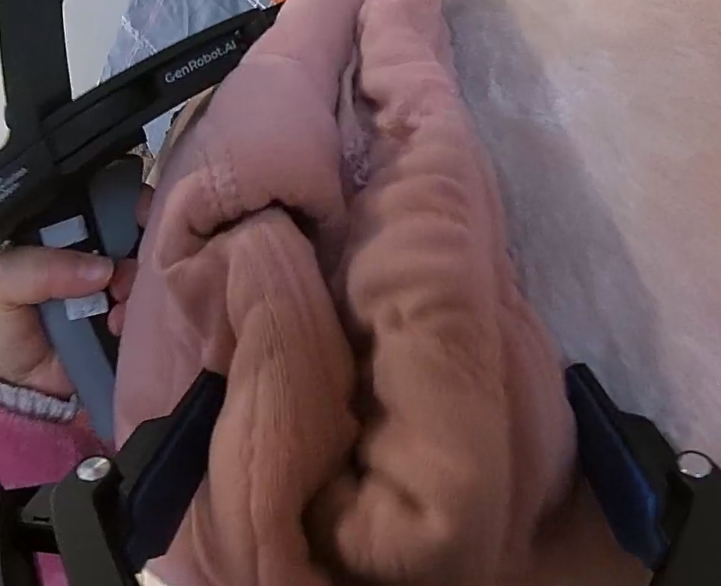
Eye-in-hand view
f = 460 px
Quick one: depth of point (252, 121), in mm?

98 mm

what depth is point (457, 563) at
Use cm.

7 cm

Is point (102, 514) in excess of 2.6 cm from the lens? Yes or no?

yes

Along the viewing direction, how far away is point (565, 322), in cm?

11 cm

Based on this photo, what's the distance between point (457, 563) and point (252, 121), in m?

0.10 m

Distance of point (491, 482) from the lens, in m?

0.07 m

